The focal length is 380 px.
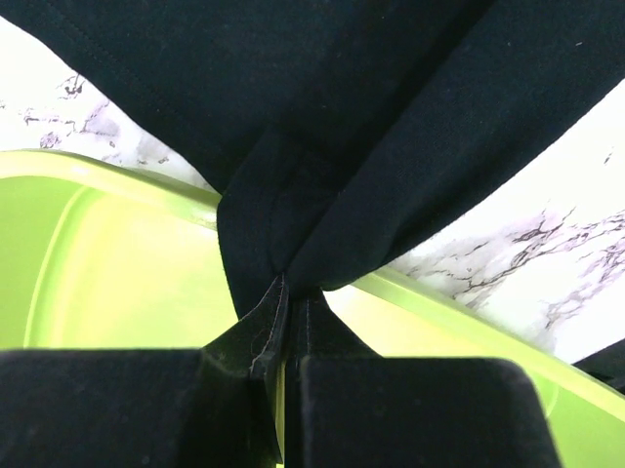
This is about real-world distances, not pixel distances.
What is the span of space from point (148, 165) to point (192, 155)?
2.7 cm

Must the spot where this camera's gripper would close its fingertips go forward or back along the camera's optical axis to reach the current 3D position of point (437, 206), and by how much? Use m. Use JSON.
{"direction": "forward", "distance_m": 0.032}

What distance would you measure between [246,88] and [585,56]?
142 millimetres

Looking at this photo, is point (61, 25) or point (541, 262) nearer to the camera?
point (61, 25)

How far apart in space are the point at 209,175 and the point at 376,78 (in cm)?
9.8

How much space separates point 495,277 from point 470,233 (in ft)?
0.112

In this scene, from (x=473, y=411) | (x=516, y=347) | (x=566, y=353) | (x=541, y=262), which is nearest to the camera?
(x=473, y=411)

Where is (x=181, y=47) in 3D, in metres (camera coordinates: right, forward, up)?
(-0.061, 0.173, 0.088)

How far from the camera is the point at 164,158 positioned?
0.203 meters

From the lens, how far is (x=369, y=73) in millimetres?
170

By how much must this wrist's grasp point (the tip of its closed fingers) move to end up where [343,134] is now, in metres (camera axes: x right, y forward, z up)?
(0.020, 0.036, 0.069)

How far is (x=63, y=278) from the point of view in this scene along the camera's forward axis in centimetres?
21.7

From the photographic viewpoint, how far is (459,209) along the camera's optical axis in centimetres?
18.4

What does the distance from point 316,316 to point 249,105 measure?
123 mm

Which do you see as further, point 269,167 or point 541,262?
point 541,262

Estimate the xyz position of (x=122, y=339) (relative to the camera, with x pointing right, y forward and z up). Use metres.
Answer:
(-0.123, 0.243, -0.065)

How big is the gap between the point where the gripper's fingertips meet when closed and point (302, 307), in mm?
42

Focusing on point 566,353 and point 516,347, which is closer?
point 516,347

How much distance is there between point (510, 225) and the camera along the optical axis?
199 millimetres

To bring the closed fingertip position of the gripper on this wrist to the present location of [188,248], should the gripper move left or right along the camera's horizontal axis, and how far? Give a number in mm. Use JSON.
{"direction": "left", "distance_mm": 65}

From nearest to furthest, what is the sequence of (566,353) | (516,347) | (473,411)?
(473,411)
(516,347)
(566,353)

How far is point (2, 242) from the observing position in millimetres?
165

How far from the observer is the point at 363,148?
187mm

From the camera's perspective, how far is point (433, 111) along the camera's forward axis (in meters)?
0.162

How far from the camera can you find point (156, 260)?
0.714 ft

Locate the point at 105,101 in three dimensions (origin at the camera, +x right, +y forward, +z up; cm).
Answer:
(-10.5, 19.1, 6.9)

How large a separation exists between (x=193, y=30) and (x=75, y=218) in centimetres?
11.4
